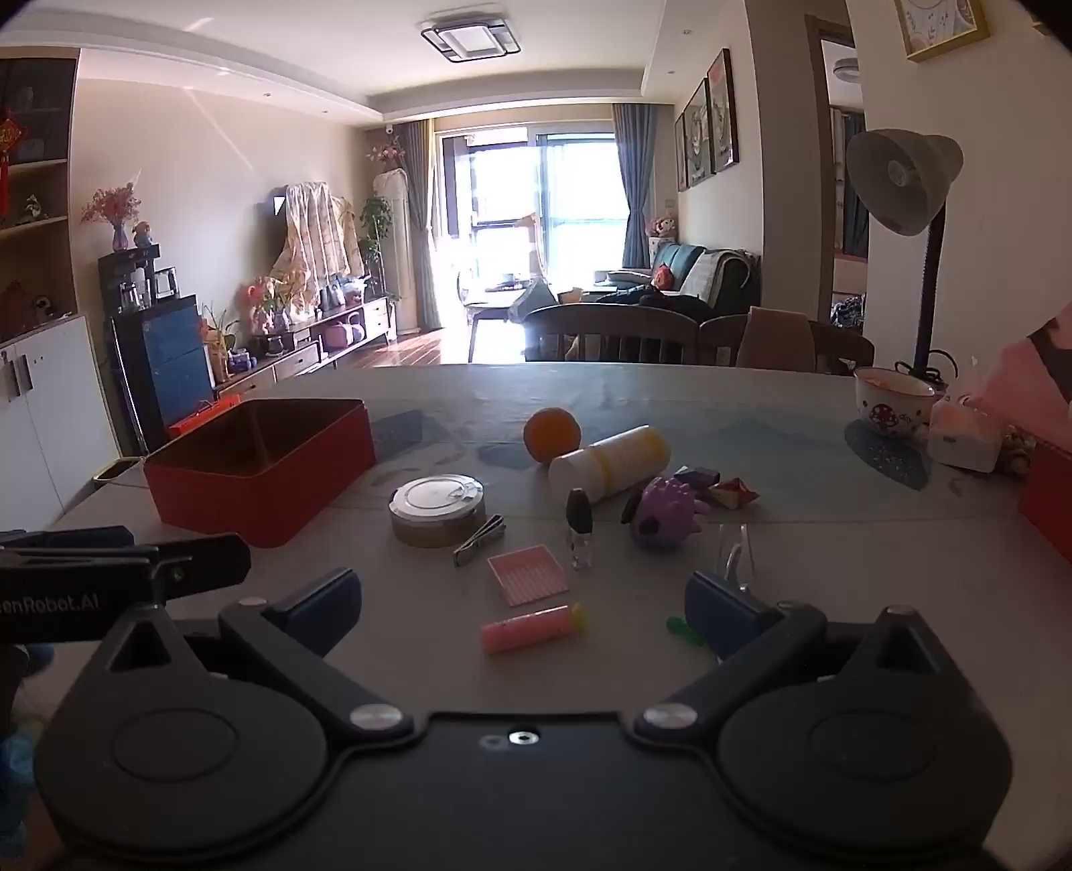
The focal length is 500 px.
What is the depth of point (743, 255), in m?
2.009
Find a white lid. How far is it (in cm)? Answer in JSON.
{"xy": [441, 497], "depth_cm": 38.2}
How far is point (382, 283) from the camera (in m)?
4.663
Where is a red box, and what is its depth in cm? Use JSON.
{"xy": [210, 494], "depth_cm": 35.5}
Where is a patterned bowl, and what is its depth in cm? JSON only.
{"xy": [895, 403], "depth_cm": 46.6}
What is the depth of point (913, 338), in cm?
85.2
